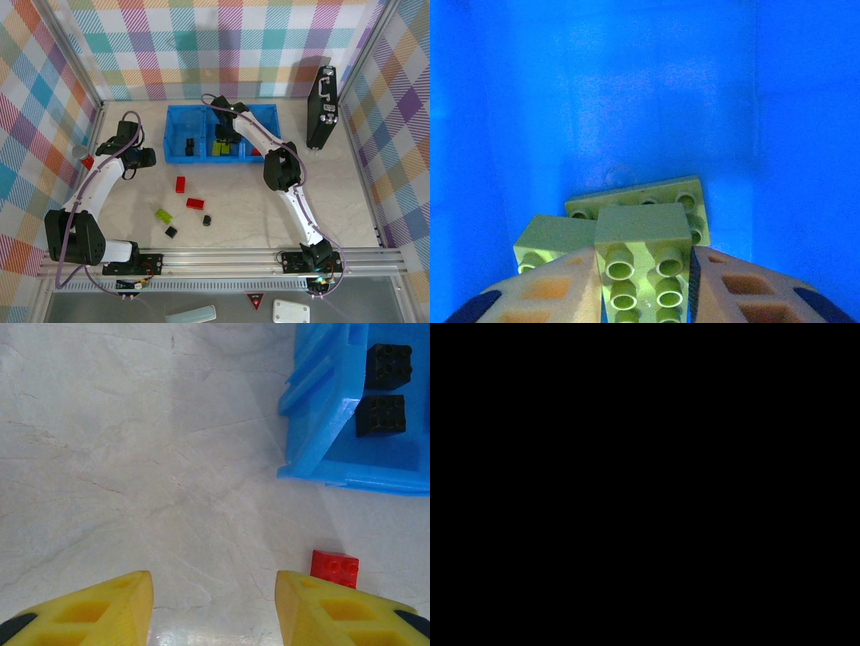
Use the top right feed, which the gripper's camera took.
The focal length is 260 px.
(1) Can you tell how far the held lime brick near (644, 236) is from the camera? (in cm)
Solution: 8.3 centimetres
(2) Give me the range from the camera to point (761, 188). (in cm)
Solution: 11.5 centimetres
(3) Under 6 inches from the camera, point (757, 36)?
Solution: yes
